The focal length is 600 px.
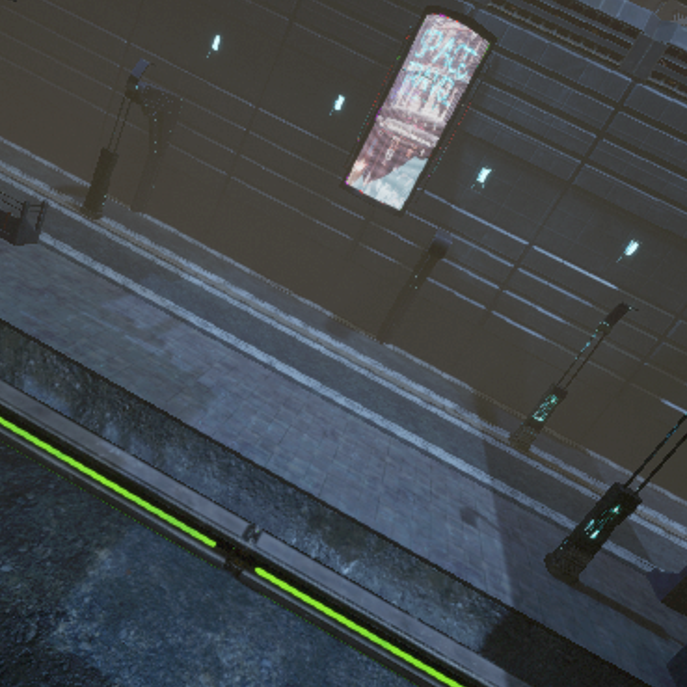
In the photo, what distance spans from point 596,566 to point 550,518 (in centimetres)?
175

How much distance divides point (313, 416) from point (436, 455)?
13.0ft

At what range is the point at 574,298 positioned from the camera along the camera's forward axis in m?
24.5

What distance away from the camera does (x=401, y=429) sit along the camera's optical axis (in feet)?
57.4

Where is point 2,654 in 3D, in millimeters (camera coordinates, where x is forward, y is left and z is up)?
(6698, 4308, -3940)

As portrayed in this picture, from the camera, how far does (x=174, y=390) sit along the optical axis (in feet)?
42.2

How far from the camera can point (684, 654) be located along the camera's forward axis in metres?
12.5

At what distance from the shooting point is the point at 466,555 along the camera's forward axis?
1267 cm

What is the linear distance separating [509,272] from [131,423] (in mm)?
17264

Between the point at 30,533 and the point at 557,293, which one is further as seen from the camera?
the point at 557,293

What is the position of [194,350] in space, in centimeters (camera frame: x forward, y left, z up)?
(1531, 396, -23)

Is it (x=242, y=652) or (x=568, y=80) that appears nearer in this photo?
(x=242, y=652)

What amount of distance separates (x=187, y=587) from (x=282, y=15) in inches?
858

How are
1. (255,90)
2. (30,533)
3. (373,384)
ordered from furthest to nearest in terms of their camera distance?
1. (255,90)
2. (373,384)
3. (30,533)

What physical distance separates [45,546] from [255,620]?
363 cm

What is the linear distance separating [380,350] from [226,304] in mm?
6972

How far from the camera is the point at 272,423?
13.8m

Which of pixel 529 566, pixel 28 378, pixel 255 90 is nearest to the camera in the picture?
pixel 28 378

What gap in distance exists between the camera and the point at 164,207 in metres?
26.1

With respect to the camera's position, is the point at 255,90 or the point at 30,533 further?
the point at 255,90

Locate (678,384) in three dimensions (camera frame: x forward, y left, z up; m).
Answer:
(24.72, -12.58, -1.74)

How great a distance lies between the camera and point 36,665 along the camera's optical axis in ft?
22.3

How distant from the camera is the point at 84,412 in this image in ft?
38.0
